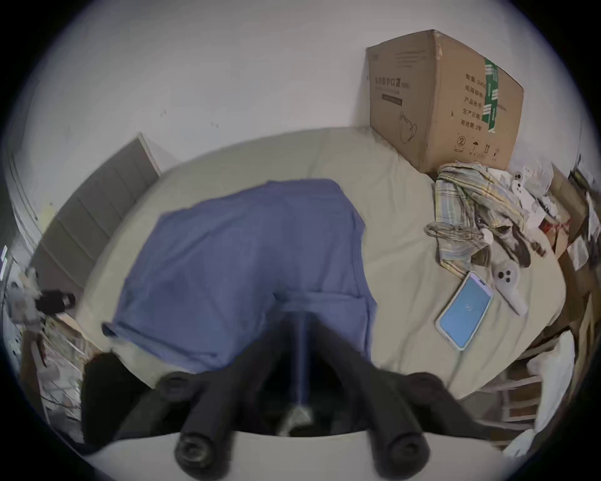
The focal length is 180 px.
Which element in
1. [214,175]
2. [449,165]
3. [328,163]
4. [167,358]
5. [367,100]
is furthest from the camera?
[367,100]

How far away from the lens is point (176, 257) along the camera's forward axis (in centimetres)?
38.0

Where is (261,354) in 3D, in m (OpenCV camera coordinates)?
(-0.017, 0.050, 0.067)

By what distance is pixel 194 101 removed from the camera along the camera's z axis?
719 millimetres

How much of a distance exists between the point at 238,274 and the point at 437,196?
1.728ft

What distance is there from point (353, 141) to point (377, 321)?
29.73 inches

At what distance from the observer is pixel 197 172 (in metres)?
0.771

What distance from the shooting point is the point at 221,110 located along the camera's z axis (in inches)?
31.31

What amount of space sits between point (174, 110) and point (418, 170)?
1348mm

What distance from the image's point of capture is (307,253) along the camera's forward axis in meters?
0.336

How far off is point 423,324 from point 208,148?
1.324 metres

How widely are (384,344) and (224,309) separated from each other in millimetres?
267

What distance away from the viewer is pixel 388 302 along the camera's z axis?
25.7 cm

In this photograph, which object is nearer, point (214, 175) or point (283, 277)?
point (283, 277)

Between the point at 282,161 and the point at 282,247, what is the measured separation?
42.6 centimetres

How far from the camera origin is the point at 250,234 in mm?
386

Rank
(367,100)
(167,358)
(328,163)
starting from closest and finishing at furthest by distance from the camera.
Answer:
1. (167,358)
2. (328,163)
3. (367,100)

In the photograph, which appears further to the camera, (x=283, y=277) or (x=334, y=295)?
(x=283, y=277)

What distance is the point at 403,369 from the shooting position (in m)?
0.181

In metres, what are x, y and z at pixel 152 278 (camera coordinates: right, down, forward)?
(-0.380, 0.097, 0.347)

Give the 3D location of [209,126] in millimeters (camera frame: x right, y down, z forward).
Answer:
(-559, -705, 860)

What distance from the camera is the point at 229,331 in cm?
25.5

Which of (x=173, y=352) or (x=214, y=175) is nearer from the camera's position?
(x=173, y=352)
